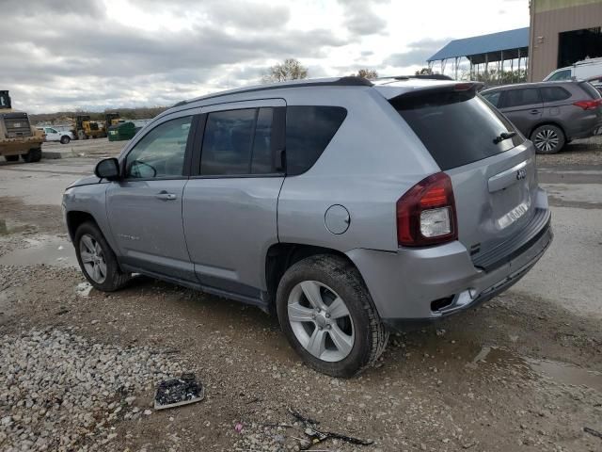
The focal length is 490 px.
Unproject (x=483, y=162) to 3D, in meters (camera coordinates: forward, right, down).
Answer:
(2.94, 1.09, -0.38)

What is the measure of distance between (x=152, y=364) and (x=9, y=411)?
0.89 metres

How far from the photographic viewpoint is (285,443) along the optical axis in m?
2.61

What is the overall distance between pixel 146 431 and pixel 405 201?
195 cm

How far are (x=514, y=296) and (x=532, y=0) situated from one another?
29.4m

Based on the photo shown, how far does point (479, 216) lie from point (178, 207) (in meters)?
2.23

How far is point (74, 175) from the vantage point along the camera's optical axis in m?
16.4

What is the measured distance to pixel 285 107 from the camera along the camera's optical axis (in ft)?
10.7

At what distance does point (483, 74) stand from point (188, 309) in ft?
146

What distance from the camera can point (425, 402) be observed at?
2863mm

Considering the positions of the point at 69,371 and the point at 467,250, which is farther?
the point at 69,371

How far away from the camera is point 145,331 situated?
4.08 metres

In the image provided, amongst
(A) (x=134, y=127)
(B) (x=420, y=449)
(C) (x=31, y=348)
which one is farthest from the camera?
(A) (x=134, y=127)

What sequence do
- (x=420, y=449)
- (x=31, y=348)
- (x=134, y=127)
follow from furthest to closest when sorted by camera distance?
1. (x=134, y=127)
2. (x=31, y=348)
3. (x=420, y=449)

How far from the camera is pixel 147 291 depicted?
506 cm

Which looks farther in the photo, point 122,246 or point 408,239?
point 122,246

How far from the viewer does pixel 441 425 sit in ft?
8.71

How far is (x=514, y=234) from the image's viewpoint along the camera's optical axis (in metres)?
3.13

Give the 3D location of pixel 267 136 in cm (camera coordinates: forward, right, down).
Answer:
(336, -23, -62)

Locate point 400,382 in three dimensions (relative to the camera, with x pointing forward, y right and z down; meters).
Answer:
(3.09, 0.63, 0.99)

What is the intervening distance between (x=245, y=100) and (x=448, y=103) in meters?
1.42

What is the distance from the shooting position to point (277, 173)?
127 inches

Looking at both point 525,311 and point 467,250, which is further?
point 525,311
